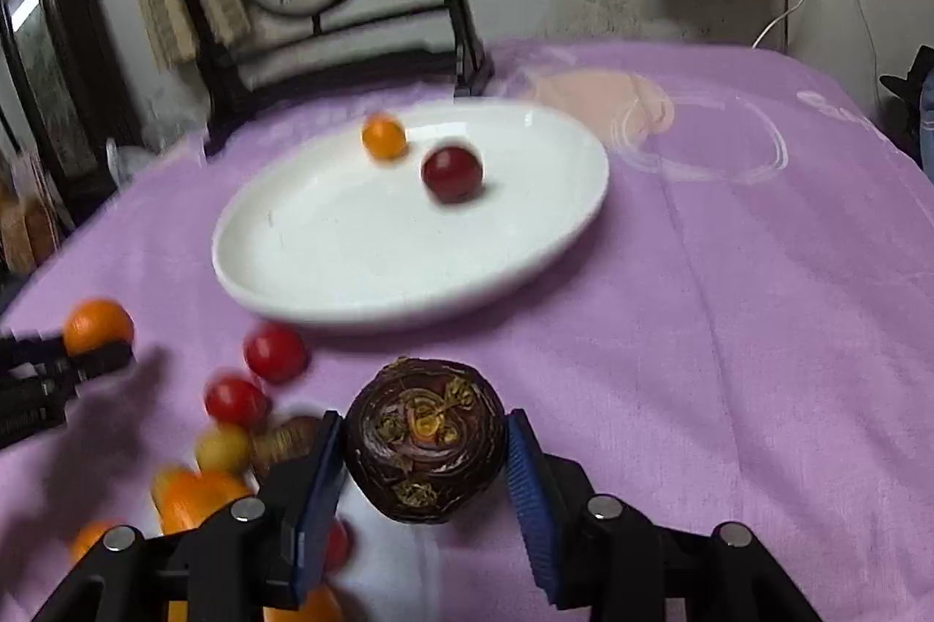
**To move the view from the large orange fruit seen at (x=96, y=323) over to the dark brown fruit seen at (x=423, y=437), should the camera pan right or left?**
right

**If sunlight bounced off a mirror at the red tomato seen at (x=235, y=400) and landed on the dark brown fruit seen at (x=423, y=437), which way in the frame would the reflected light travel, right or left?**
right

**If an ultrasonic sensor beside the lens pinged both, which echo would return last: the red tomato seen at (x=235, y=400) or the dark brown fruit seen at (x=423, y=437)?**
the red tomato

